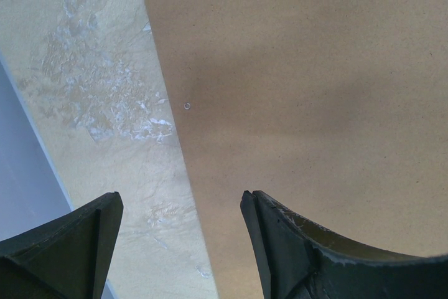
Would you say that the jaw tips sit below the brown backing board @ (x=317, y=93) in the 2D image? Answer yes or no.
Yes.
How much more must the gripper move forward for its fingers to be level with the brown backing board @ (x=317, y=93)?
0.063 m along the approach axis.
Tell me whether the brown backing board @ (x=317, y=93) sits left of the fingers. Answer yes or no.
No
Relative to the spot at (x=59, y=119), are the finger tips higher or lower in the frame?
The finger tips are lower in the frame.
